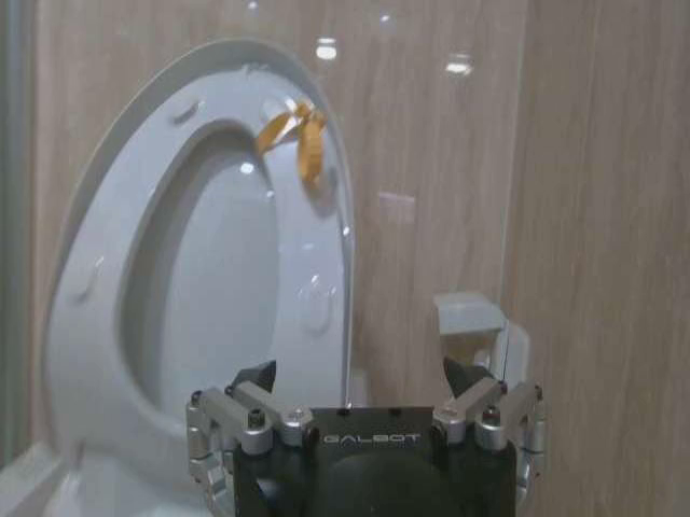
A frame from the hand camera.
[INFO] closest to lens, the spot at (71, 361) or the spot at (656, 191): spot at (656, 191)
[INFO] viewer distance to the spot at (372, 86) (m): 0.74
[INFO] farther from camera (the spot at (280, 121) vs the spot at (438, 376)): spot at (438, 376)
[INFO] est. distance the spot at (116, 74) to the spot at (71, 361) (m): 0.57
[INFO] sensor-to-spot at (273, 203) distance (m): 0.49
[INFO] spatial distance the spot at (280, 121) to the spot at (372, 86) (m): 0.35
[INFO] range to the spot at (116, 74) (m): 0.78
